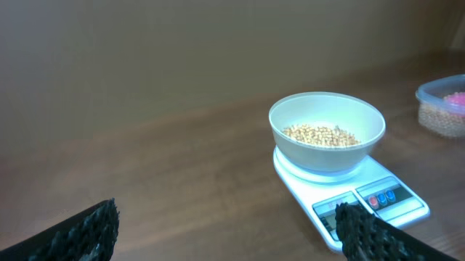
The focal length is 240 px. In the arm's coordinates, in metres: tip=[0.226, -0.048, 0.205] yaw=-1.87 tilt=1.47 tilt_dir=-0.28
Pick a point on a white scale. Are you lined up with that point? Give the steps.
White scale: at (365, 185)
Spot straight below the gripper: below the picture
Error right in the picture ≈ 0.172 m
Error up in the picture ≈ 0.187 m
Picture right, in the arm's axes = (cos(yaw), sin(yaw)) = (cos(-1.87), sin(-1.87)) = (-0.295, -0.956)
Picture up, in the arm's axes = (-sin(yaw), cos(yaw)) = (0.956, -0.295)
Move = error right × picture right + error up × picture up = 0.172 × (-0.295, -0.956) + 0.187 × (0.956, -0.295) = (0.128, -0.220) m
New position = tip + move = (0.226, -0.048) + (0.128, -0.220) = (0.354, -0.268) m
Length of the move = √(0.128² + (-0.220)²) = 0.255 m
Lined up (within 0.02 m)? 0.255 ≥ 0.02, so no
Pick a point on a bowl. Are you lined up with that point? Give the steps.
Bowl: at (330, 109)
Spot straight below the gripper: below the picture
Error right in the picture ≈ 0.161 m
Error up in the picture ≈ 0.321 m
Picture right, in the arm's axes = (cos(yaw), sin(yaw)) = (cos(-1.87), sin(-1.87)) = (-0.295, -0.956)
Picture up, in the arm's axes = (-sin(yaw), cos(yaw)) = (0.956, -0.295)
Move = error right × picture right + error up × picture up = 0.161 × (-0.295, -0.956) + 0.321 × (0.956, -0.295) = (0.259, -0.249) m
New position = tip + move = (0.226, -0.048) + (0.259, -0.249) = (0.485, -0.297) m
Length of the move = √(0.259² + (-0.249)²) = 0.359 m
Lined up (within 0.02 m)? 0.359 ≥ 0.02, so no
